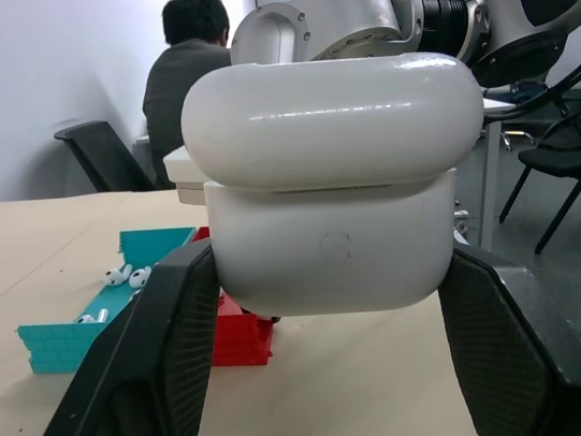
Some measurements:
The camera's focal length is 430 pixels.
Prompt: What's the depth of the spot at (287, 247) in this frame?
Response: Somewhere near 8.2 centimeters.

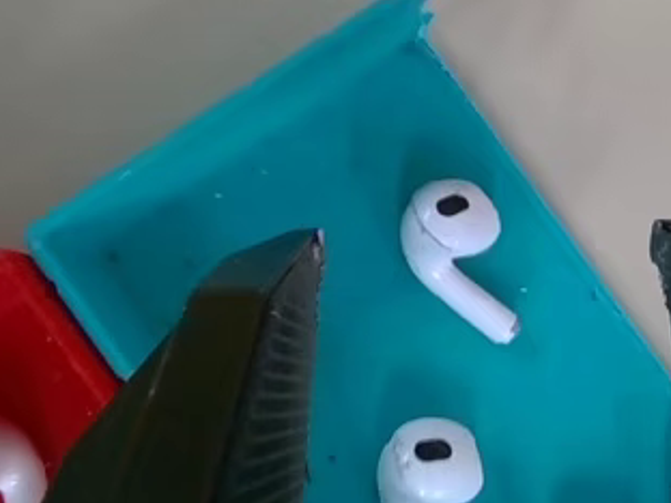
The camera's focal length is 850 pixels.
Prompt: What's the depth of the spot at (523, 467) in this frame?
Response: Somewhere near 17.4 centimeters.

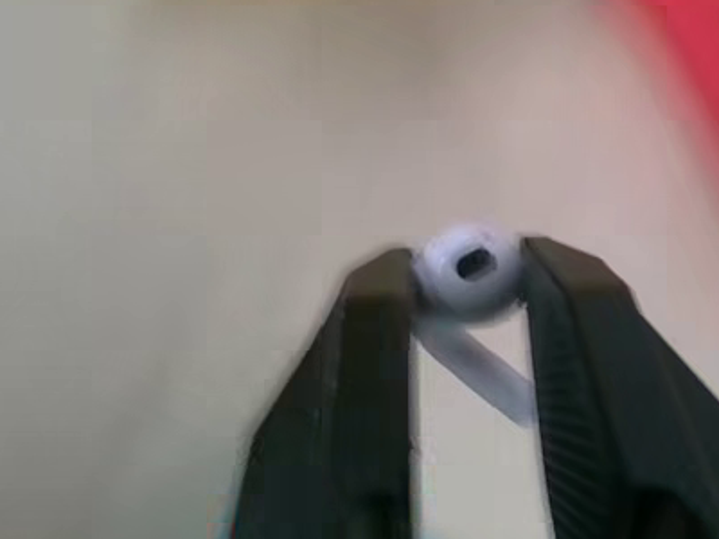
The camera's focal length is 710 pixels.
Prompt: What's the depth of the spot at (626, 317) in this frame?
Response: Somewhere near 7.3 centimeters.

